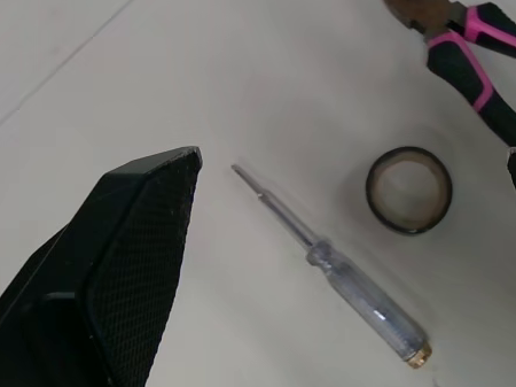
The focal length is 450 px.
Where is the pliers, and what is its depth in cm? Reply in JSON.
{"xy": [416, 1], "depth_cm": 24.3}
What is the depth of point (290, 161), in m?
0.23
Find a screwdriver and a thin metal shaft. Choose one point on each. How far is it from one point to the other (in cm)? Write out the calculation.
Screwdriver: pixel (352, 284), depth ≈ 20.7 cm
Thin metal shaft: pixel (288, 219), depth ≈ 22.3 cm
Gap across the image ≈ 4.0 cm
Depth gap = 22.3 - 20.7 = 1.6 cm
Straight-line distance = √(gap across the image² + depth gap²) = √(4.0² + 1.6²) = 4.3 cm
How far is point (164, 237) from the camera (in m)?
0.08
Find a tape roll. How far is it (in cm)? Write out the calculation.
Pixel: (408, 180)
Edges: (378, 159), (440, 221)
Apparent span = √((440 - 378)² + (221 - 159)²) = 88 px
Actual span ≈ 4.1 cm
Distance from the camera = focal length · actual span / apparent span = 450 · 4.1 / 88 = 21.0 cm
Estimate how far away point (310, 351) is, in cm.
20.0
